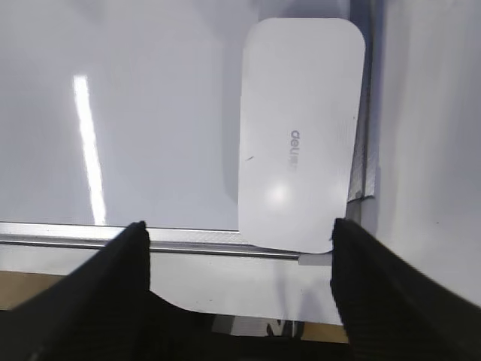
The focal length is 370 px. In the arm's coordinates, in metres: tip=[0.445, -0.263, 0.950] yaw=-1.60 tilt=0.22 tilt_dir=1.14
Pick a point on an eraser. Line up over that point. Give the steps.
Eraser: pixel (301, 143)
Where the gripper would land: (269, 156)
Gap right in the picture ≈ 0.017 m
Gap up in the picture ≈ 0.008 m
Picture right, in the arm's axes = (cos(yaw), sin(yaw)) = (cos(-1.60), sin(-1.60)) = (-0.029, -1.000)
Picture up, in the arm's axes = (-sin(yaw), cos(yaw)) = (1.000, -0.029)
Move = gap right × picture right + gap up × picture up = 0.017 × (-0.029, -1.000) + 0.008 × (1.000, -0.029) = (0.008, -0.017) m
New position = tip + move = (0.445, -0.263) + (0.008, -0.017) = (0.453, -0.280) m
Distance to move = √(0.008² + (-0.017)²) = 0.019 m
Lined up to begin with (within 0.02 m)? 0.019 < 0.02, so yes
